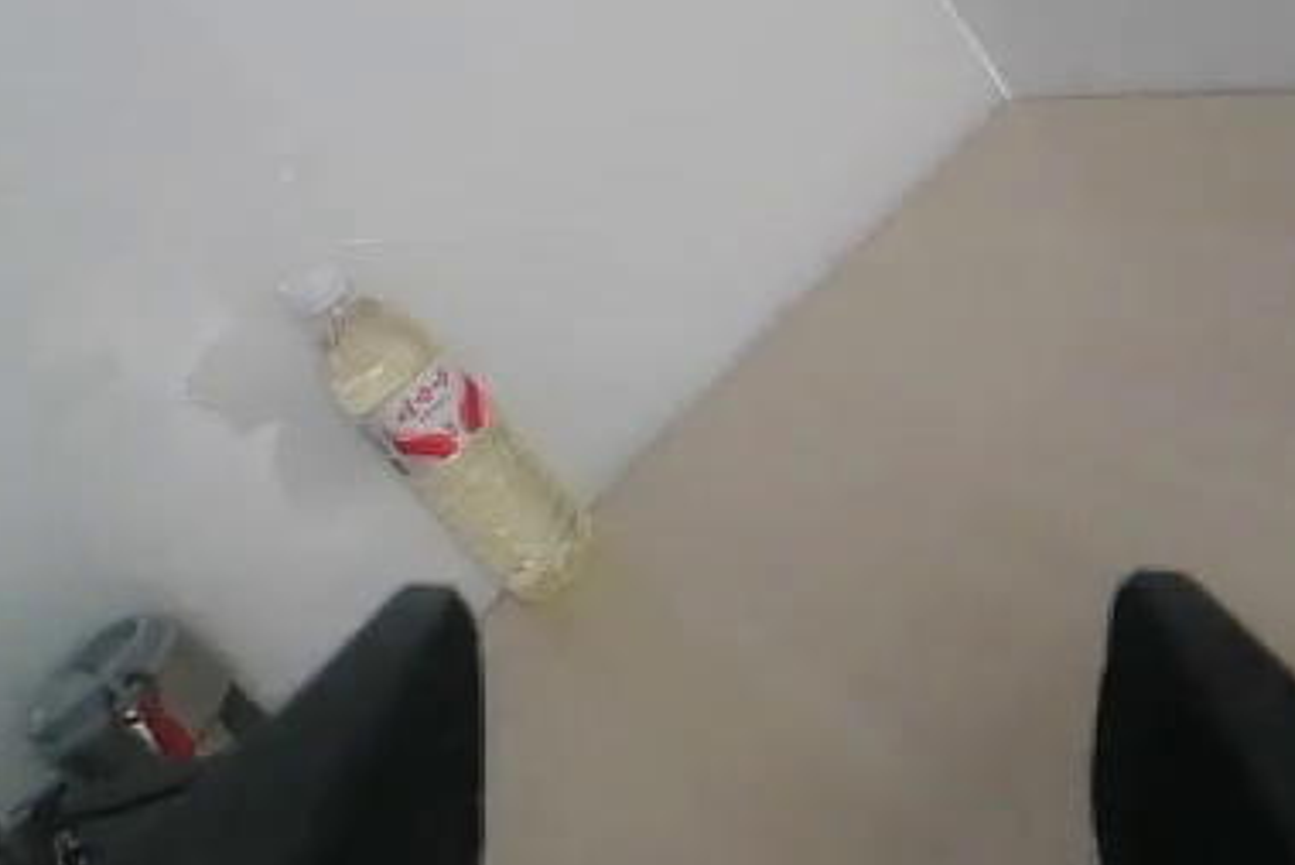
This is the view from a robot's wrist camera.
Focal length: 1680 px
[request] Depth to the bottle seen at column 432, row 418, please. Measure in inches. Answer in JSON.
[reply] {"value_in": 35.3}
